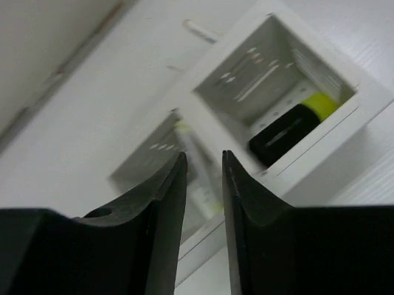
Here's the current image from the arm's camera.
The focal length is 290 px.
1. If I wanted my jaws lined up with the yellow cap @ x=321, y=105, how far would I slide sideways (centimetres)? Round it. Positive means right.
+8
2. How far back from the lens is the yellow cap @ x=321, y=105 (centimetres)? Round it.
21
